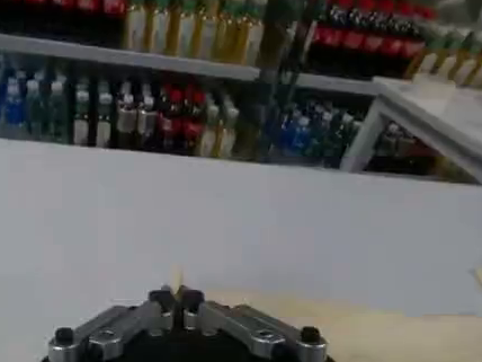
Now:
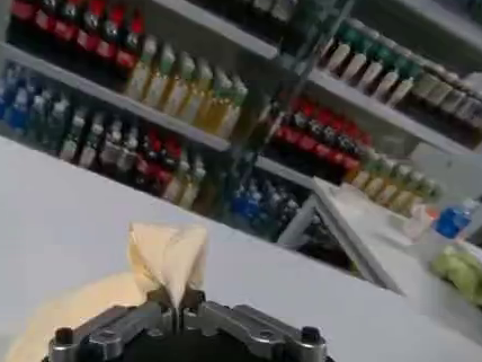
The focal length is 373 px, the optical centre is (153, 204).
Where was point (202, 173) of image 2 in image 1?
[235, 112]
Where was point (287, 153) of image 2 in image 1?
[331, 61]
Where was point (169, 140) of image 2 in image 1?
[189, 86]
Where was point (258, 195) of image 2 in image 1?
[305, 120]
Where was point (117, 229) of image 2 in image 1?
[177, 219]
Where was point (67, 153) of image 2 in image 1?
[79, 136]
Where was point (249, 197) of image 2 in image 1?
[295, 125]
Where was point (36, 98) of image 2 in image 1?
[29, 84]
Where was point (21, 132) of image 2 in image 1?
[25, 127]
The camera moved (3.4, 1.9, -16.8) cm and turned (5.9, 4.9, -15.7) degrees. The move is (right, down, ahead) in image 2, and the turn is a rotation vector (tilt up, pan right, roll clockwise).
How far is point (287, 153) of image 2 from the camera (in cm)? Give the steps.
In image 1: (331, 61)
Lens distortion: small
Corrected for the turn = (331, 61) rotated by (-5.9, -4.9, 15.7) degrees = (314, 153)
Parallax in x = 314 - 287 = 27 px
Pixels from centre = 314 - 153 = 161 px
Depth = (focal length · move right - pixels from centre · move ahead) / parallax = (373 · 3.4 - 161 · (-16.8)) / 27 = (1268.2 - (-2704.8)) / 27 = 3973 / 27 = 147.1 cm
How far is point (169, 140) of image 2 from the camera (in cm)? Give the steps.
In image 1: (189, 86)
Lens distortion: small
Corrected for the turn = (189, 86) rotated by (-5.9, -4.9, 15.7) degrees = (181, 137)
Parallax in x = 181 - 169 = 12 px
Pixels from centre = 181 - 153 = 28 px
Depth = (focal length · move right - pixels from centre · move ahead) / parallax = (373 · 3.4 - 28 · (-16.8)) / 12 = (1268.2 - (-470.4)) / 12 = 1738.6 / 12 = 144.9 cm
